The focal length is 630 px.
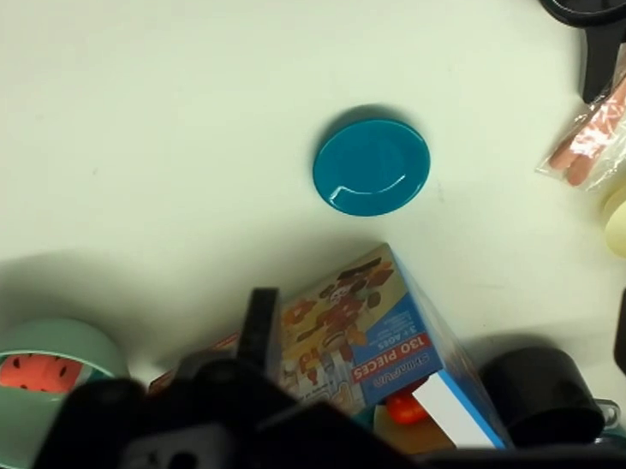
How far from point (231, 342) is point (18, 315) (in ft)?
0.663

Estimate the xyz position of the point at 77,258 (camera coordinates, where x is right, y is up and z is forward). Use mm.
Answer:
(-211, -21, 569)

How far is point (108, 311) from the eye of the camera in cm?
60.9

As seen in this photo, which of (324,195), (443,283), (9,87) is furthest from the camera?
(443,283)

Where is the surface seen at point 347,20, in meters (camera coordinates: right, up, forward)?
(0.026, 0.160, 0.465)

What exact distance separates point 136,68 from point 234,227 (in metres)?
0.162

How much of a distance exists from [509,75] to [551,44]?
0.038 meters

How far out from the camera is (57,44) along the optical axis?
45.6cm

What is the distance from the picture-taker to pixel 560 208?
58.8 cm

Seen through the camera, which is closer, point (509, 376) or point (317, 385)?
point (317, 385)

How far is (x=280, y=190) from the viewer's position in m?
0.548

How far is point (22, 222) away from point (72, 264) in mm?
58

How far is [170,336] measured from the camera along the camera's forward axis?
2.089 feet

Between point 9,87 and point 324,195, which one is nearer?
point 9,87

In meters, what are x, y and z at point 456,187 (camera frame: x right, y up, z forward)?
(0.129, 0.043, 0.563)

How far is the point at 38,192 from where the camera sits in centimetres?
52.6

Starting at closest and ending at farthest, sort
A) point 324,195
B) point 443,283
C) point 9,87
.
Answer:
point 9,87 → point 324,195 → point 443,283

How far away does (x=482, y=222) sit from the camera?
1.932ft

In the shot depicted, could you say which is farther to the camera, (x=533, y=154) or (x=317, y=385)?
(x=533, y=154)

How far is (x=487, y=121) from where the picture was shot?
1.730 feet

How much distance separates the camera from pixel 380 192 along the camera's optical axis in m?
0.549

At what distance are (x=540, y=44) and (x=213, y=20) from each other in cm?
25.4

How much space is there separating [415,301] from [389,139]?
0.138 m
